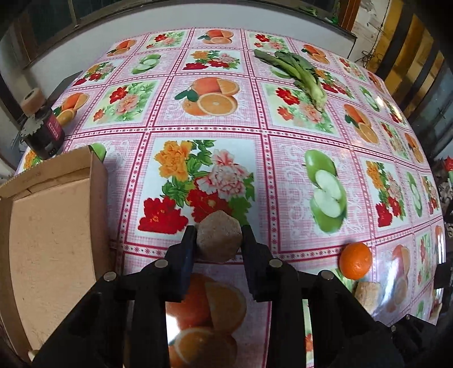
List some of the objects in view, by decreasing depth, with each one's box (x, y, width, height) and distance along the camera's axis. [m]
1. orange fruit: [211, 36, 21, 8], 0.288 m
2. orange fruit: [311, 54, 19, 11], 0.288 m
3. orange fruit: [343, 104, 19, 19], 0.214 m
4. orange fruit: [191, 77, 30, 19], 0.208 m
5. orange fruit: [74, 93, 15, 18], 0.208 m
6. orange fruit: [217, 78, 23, 18], 0.208 m
7. orange fruit: [197, 93, 41, 23], 0.191 m
8. orange fruit: [182, 99, 25, 17], 0.187 m
9. orange fruit: [205, 282, 42, 51], 0.106 m
10. orange fruit: [166, 273, 47, 57], 0.103 m
11. orange fruit: [339, 242, 33, 38], 0.099 m

